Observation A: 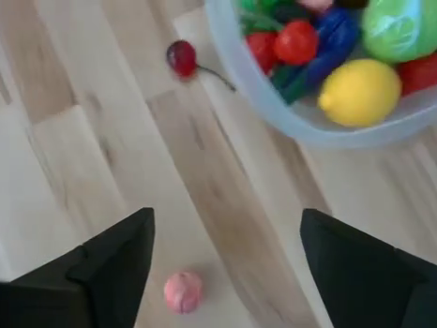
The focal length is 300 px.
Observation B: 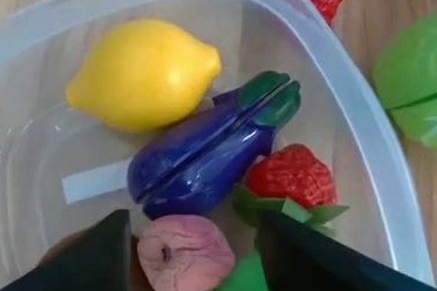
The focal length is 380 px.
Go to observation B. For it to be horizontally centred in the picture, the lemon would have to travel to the right.
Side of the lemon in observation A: right.
